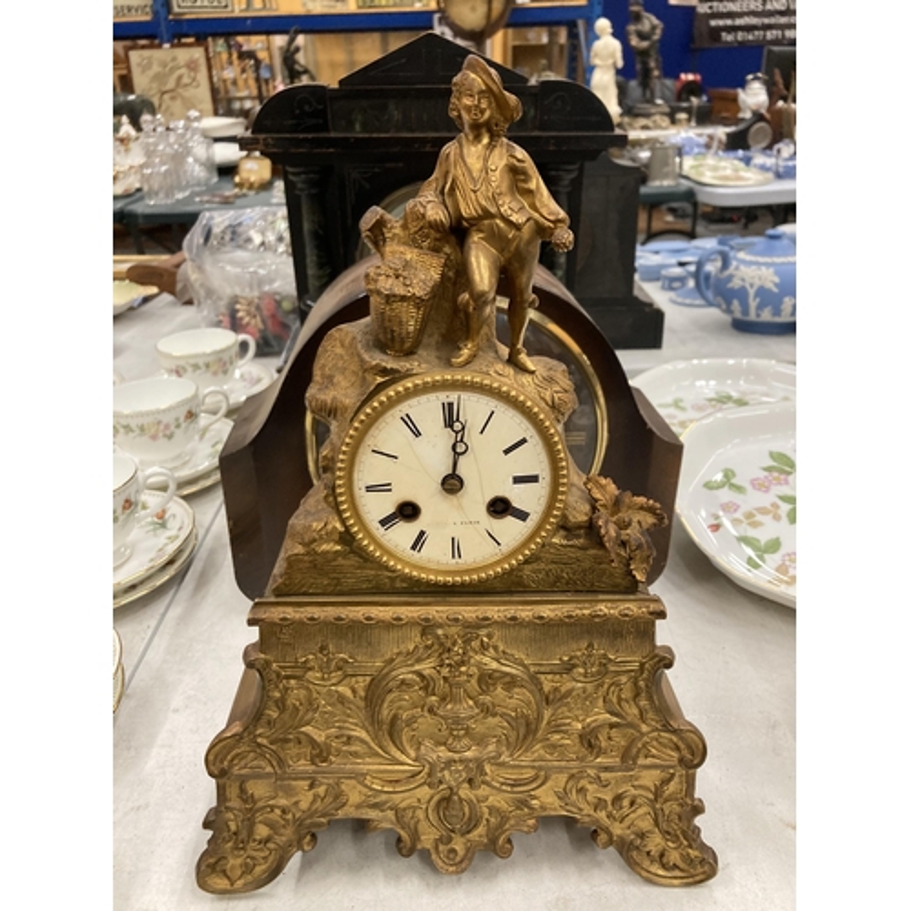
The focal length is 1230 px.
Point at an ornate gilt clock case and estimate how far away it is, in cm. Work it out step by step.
Pixel: (449, 591)
Edges: (421, 225), (465, 870)
Size in the image = sqrt((465 - 421)^2 + (870 - 225)^2) = 646 px
Physical size ≈ 28.3 cm
Depth = focal length * physical size / size in the image = 1230 * 28.3 / 646 = 53.9 cm
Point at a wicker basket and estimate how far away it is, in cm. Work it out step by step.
Pixel: (403, 296)
Edges: (392, 354), (412, 248)
Size in the image = sqrt((412 - 392)^2 + (354 - 248)^2) = 108 px
Physical size ≈ 4.4 cm
Depth = focal length * physical size / size in the image = 1230 * 4.4 / 108 = 50.1 cm
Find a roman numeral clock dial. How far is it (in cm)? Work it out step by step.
Pixel: (450, 478)
Edges: (336, 480), (567, 474)
Size in the image = sqrt((567 - 336)^2 + (480 - 474)^2) = 231 px
Physical size ≈ 9.7 cm
Depth = focal length * physical size / size in the image = 1230 * 9.7 / 231 = 51.6 cm
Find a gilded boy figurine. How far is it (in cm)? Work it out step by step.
Pixel: (492, 208)
Edges: (474, 55), (511, 361)
Size in the image = sqrt((511 - 474)^2 + (361 - 55)^2) = 308 px
Physical size ≈ 12.8 cm
Depth = focal length * physical size / size in the image = 1230 * 12.8 / 308 = 51.1 cm
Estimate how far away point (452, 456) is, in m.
0.512
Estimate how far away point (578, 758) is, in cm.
54.8
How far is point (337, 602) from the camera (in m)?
0.528
